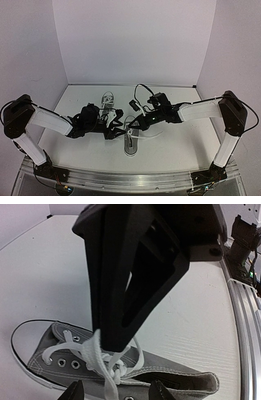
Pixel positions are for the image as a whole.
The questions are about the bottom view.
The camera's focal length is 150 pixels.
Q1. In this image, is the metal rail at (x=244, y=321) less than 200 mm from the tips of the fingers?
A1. No.

